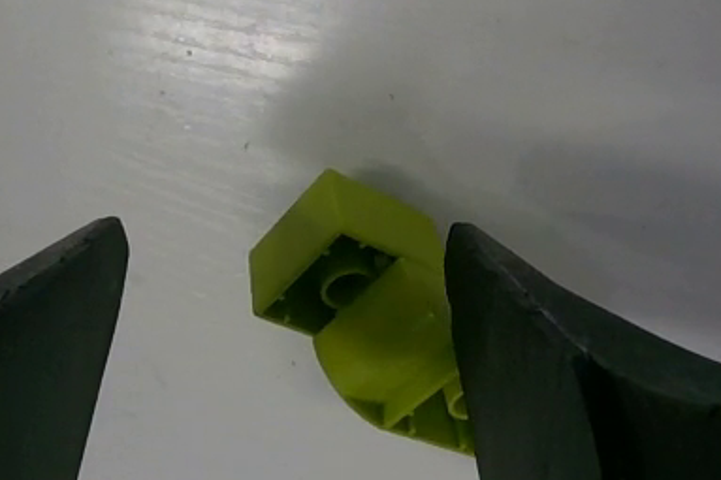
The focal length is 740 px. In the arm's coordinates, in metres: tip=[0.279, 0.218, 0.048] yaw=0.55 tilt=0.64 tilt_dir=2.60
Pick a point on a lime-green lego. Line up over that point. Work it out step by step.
Lime-green lego: at (351, 268)
Going straight down, the gripper lands at: (292, 225)
Gap right in the picture ≈ 0.014 m
Gap up in the picture ≈ -0.006 m
Picture right, in the arm's axes = (cos(yaw), sin(yaw)) = (cos(0.55), sin(0.55)) = (0.853, 0.523)
Picture up, in the arm's axes = (-sin(yaw), cos(yaw)) = (-0.523, 0.853)
Move = gap right * picture right + gap up * picture up = 0.014 * (0.853, 0.523) + (-0.006) * (-0.523, 0.853) = (0.015, 0.002) m
New position = tip + move = (0.279, 0.218) + (0.015, 0.002) = (0.294, 0.220) m
Length of the move = sqrt(0.015^2 + 0.002^2) = 0.015 m
Lined up before moving (within 0.02 m)? 0.015 < 0.02, so yes
